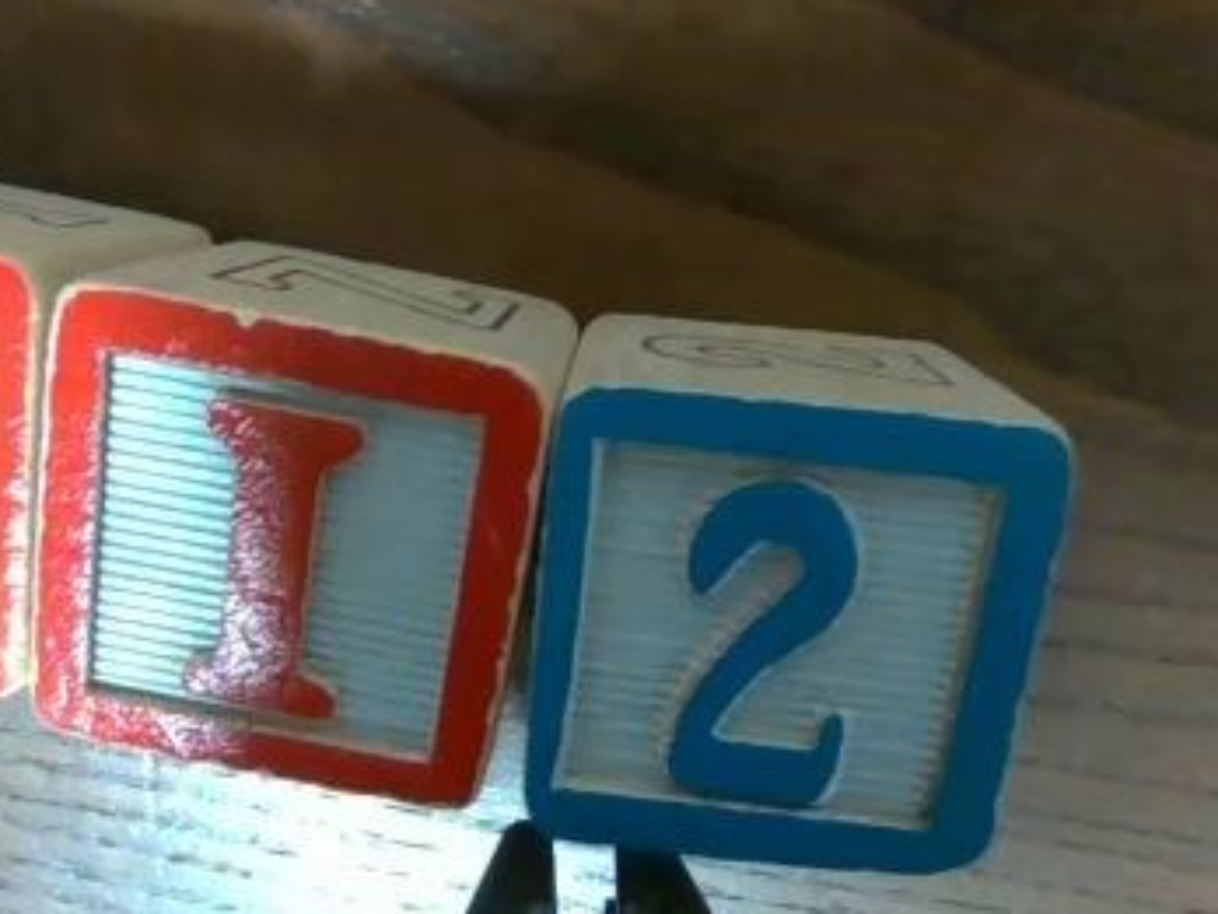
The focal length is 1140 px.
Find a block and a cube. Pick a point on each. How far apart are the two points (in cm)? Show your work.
Block: pixel (810, 485), depth ≈ 6.5 cm
Cube: pixel (302, 397), depth ≈ 6.6 cm
Difference in the image plane ≈ 3.0 cm
Depth difference = 6.6 − 6.5 = 0.1 cm
Distance = √(difference in the image plane² + depth difference²) = √(3.0² + 0.1²) = 3.0 cm
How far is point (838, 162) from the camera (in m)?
0.088
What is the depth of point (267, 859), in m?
0.110
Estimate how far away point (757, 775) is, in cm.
7.0
